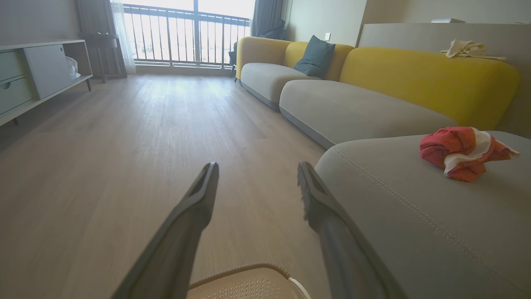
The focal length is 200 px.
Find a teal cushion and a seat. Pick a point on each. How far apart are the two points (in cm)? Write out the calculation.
Teal cushion: pixel (317, 58), depth ≈ 180.2 cm
Seat: pixel (394, 199), depth ≈ 43.3 cm
Offset across the image ≈ 89.3 cm
Depth offset = 180.2 - 43.3 = 136.9 cm
Straight-line distance = √(offset across the image² + depth offset²) = √(89.3² + 136.9²) = 163.5 cm
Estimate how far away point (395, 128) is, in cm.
85.5
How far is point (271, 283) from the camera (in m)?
0.46
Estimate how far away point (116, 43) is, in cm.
233.2
